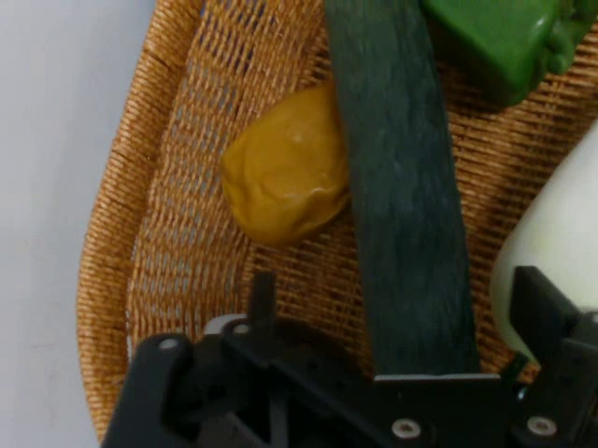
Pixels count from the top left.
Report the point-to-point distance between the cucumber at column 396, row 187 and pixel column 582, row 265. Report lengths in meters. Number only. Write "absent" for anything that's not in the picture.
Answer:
0.072
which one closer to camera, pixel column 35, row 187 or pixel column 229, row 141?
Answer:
pixel column 229, row 141
